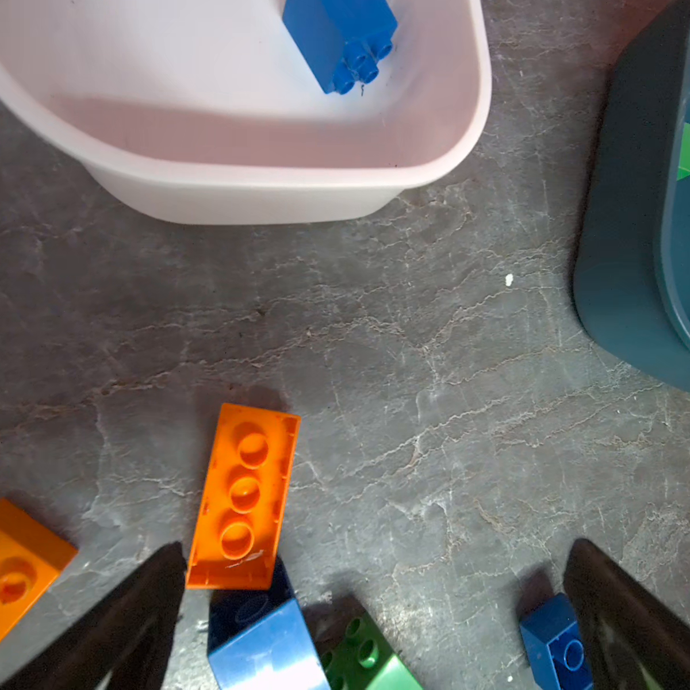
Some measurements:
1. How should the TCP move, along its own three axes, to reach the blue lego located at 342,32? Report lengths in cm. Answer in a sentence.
Move the gripper 1.1 cm left, 12.4 cm up and 14.1 cm forward.
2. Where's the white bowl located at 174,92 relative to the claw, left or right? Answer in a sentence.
Horizontally, the white bowl located at 174,92 is offset from the gripper to the left.
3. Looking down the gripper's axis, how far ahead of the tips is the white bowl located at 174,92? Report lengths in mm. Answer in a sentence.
The fingertips would draw level with the white bowl located at 174,92 after a forward move of 135 mm.
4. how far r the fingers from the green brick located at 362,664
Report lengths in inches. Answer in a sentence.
The gap from the gripper tips to the green brick located at 362,664 is around 3.5 in.
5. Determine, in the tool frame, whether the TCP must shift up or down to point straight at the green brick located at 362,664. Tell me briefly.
Move the gripper down.
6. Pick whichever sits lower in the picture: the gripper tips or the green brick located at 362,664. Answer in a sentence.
In the picture, the green brick located at 362,664 appears lower than the gripper tips.
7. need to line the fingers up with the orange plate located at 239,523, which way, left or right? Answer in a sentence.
To center on the orange plate located at 239,523, the arm must translate left.
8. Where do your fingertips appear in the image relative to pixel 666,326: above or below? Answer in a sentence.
In the image, the fingertips are below pixel 666,326.
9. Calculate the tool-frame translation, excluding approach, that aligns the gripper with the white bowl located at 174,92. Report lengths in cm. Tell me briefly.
The gripper should go 8.4 cm left and 10.3 cm up.
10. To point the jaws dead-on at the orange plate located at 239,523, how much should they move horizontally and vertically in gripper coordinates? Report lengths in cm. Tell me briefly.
Move the gripper 5.2 cm left and 4.0 cm down.
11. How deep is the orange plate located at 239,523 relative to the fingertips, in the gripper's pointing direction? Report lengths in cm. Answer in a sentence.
Along where the gripper points, the separation between its tips and the orange plate located at 239,523 is 4.6 cm.
